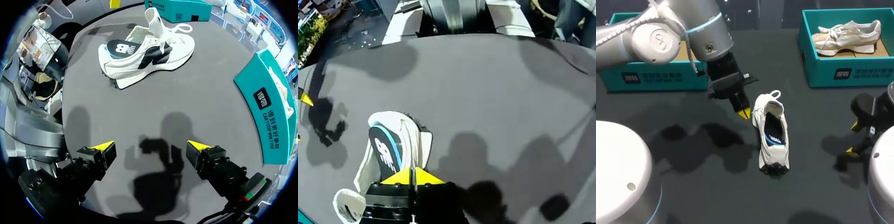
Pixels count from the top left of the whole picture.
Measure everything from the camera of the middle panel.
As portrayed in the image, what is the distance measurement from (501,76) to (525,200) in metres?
0.26

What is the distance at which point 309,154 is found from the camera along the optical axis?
0.32 metres

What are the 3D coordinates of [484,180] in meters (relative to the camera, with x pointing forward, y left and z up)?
(0.257, -0.073, -0.124)

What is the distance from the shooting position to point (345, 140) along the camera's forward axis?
0.32 m

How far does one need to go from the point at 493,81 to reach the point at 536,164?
7.64 inches

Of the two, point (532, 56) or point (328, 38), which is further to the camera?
point (328, 38)

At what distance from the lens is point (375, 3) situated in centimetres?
173.9

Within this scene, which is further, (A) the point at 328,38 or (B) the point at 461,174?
(A) the point at 328,38

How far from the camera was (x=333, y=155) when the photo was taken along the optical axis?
312 mm

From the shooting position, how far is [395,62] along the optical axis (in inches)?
15.18

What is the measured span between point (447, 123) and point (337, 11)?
11.974 feet

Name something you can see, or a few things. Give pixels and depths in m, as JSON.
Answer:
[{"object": "sneaker", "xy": [382, 149], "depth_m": 0.203}]

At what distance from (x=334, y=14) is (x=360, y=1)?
117.2cm

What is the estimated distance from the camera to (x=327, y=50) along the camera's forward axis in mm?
1766

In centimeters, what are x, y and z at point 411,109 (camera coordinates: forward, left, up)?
(32.7, 7.8, 0.6)

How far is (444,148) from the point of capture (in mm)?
289

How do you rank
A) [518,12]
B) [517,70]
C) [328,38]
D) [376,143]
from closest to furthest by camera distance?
[376,143]
[517,70]
[518,12]
[328,38]

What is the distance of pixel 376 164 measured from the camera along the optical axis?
22.6cm
